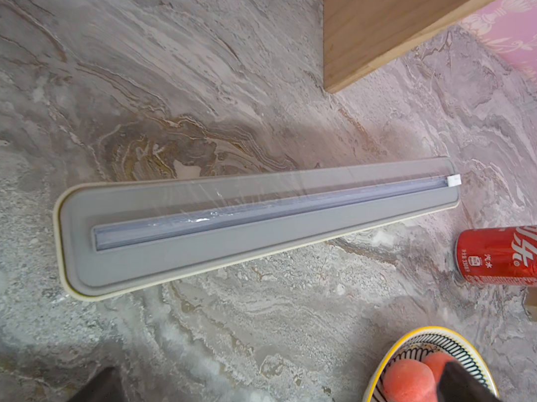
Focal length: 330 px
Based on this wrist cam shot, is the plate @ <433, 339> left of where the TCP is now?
Nope.

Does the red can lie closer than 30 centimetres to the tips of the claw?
Nope.

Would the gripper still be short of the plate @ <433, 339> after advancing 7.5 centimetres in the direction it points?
Yep.

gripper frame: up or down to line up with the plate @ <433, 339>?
Down.

